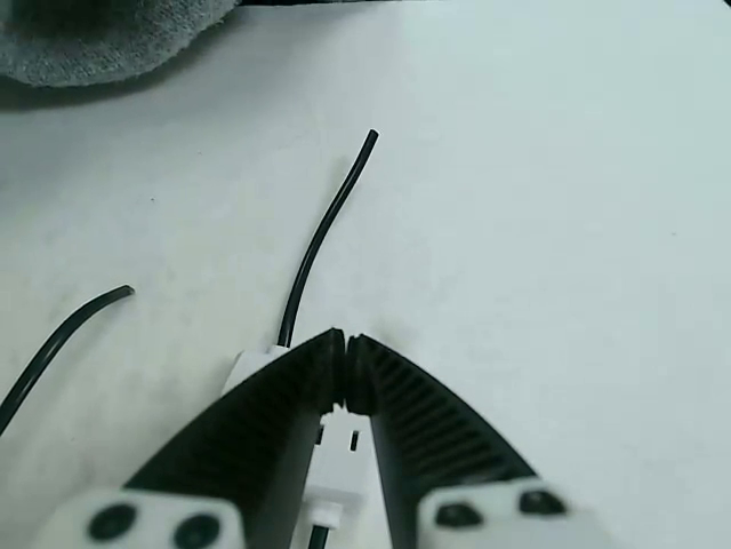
The camera is separated from the spot at (489,344) by 0.220m.
The spot at (248,444) is at a depth of 0.093m.
The distance of the spot at (362,100) from the spot at (489,344) is about 0.163m.
The 3D distance between the spot at (352,318) and the spot at (248,444) comes to 0.128m.
